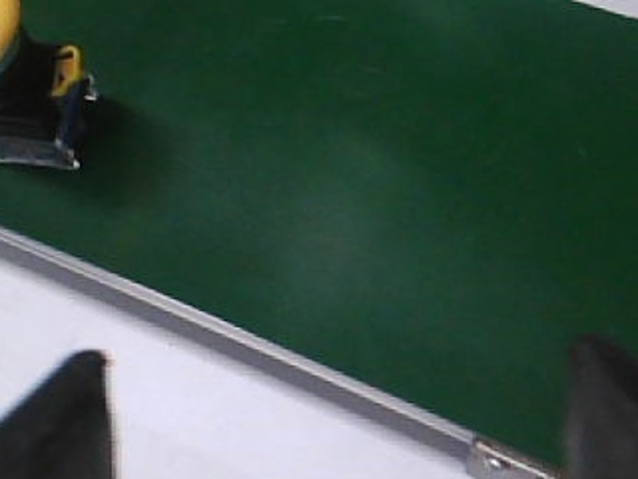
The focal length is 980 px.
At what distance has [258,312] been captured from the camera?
0.305 metres

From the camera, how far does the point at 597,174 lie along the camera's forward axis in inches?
12.11

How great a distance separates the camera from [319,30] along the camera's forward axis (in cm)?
33.4

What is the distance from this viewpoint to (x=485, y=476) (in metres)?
0.337

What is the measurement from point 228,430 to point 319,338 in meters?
0.083

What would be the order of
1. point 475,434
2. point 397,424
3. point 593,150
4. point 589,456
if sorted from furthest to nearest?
point 397,424, point 593,150, point 475,434, point 589,456

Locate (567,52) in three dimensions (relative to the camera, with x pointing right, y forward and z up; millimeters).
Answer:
(83, 322, 62)

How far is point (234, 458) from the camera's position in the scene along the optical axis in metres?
0.362

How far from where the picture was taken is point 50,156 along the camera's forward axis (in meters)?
0.312

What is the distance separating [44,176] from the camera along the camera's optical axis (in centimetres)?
32.8

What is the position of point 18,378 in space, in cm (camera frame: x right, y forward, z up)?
(-11.4, 38.4, -5.2)

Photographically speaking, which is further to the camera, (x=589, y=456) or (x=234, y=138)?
(x=234, y=138)

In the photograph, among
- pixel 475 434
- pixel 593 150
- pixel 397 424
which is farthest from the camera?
pixel 397 424

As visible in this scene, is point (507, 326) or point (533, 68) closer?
point (507, 326)

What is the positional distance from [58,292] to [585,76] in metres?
0.218

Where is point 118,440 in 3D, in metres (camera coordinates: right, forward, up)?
(-0.073, 0.369, -0.073)

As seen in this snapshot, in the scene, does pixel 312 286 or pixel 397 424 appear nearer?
pixel 312 286

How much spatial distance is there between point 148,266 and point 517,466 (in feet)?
0.415

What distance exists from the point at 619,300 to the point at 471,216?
0.165ft

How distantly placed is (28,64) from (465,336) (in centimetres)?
14.9

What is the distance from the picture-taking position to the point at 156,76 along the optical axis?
13.21 inches

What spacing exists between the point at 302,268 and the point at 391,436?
0.085 m

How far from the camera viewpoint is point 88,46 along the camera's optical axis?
34.3cm
